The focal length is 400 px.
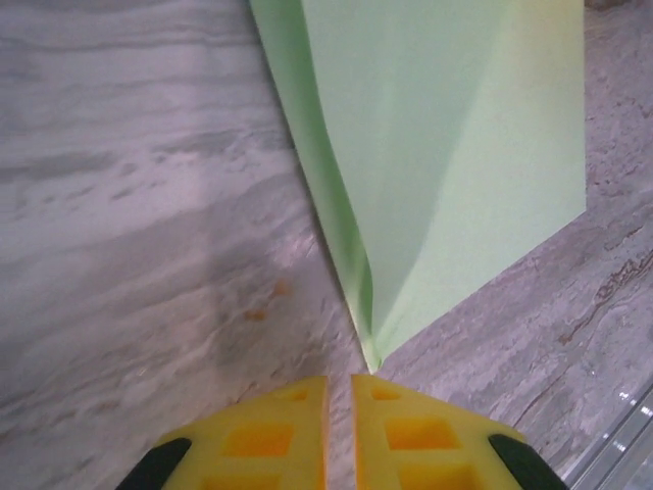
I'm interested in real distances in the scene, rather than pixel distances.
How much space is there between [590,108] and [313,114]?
0.326 ft

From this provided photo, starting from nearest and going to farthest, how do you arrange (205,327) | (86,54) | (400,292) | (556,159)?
(86,54) < (205,327) < (400,292) < (556,159)

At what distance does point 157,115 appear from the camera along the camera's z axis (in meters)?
0.064

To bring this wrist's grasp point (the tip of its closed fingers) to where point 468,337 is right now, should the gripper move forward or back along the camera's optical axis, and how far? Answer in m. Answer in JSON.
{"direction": "forward", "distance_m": 0.030}

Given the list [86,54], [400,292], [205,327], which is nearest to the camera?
[86,54]

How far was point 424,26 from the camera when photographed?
0.086 meters

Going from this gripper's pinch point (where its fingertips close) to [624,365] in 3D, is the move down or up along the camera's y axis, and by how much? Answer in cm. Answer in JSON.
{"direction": "down", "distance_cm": 2.4}

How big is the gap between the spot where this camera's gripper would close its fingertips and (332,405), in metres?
0.009

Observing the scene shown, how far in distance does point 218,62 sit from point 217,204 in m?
0.024

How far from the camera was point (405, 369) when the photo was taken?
111 millimetres

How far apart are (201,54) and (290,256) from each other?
0.040 m

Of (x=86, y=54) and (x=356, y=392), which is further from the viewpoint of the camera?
(x=356, y=392)

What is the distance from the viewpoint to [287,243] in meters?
0.082

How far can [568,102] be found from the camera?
119mm

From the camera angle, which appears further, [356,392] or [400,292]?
[400,292]

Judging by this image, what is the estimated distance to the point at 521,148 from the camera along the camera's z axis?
0.371 ft

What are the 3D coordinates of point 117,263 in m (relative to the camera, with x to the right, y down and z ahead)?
(-0.036, 0.003, 0.067)

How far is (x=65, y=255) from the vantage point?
6.3 centimetres

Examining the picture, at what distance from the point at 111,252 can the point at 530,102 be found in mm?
109

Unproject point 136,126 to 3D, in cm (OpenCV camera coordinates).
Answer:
(-3.1, -1.9, 6.3)

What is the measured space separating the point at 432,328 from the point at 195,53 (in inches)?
3.48

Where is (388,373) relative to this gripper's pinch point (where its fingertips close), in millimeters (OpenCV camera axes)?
(14, -1, 15)

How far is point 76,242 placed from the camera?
6.3 cm

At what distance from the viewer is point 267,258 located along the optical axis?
0.081 m

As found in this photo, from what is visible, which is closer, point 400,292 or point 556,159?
point 400,292

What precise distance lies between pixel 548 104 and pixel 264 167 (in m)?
0.088

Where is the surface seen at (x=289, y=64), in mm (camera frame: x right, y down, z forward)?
(-8, -33, 73)
